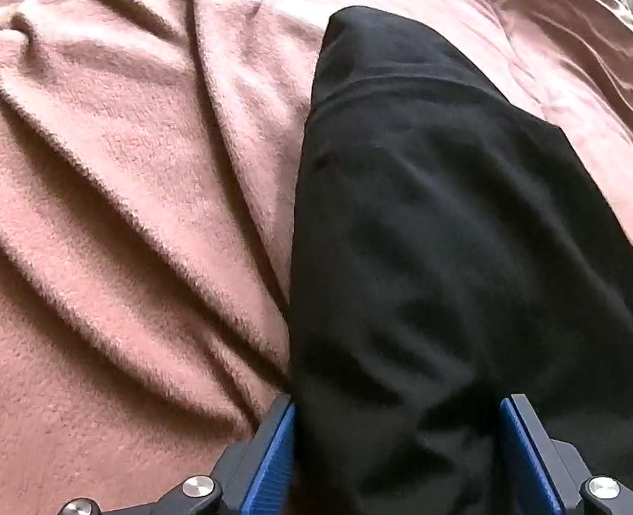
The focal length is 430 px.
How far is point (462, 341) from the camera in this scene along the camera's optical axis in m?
0.111

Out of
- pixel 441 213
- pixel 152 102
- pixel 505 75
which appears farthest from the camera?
pixel 505 75

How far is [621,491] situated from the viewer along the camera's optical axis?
59mm

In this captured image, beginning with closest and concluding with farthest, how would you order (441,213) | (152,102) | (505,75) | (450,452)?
(450,452)
(441,213)
(152,102)
(505,75)

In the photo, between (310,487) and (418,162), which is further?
(418,162)

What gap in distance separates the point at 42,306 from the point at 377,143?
111 millimetres

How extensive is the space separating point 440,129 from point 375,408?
9.0cm

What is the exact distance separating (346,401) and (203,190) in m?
0.085

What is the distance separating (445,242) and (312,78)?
0.111m

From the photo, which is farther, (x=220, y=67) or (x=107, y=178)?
(x=220, y=67)

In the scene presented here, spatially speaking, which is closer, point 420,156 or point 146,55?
point 420,156

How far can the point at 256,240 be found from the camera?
146 mm

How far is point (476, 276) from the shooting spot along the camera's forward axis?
120 mm

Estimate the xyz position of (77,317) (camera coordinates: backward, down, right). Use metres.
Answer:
(-0.108, 0.015, -0.068)

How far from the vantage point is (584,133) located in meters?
0.340

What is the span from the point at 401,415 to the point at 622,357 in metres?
0.105

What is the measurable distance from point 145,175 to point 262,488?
0.339 ft

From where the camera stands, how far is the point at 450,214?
0.124m

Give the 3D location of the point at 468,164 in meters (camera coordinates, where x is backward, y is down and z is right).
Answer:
(-0.133, -0.031, 0.049)

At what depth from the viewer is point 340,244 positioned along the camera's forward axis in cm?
12.0

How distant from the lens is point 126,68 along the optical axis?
149 mm

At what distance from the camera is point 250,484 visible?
0.258ft

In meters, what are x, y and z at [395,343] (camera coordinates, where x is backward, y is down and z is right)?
(-0.107, 0.022, 0.020)
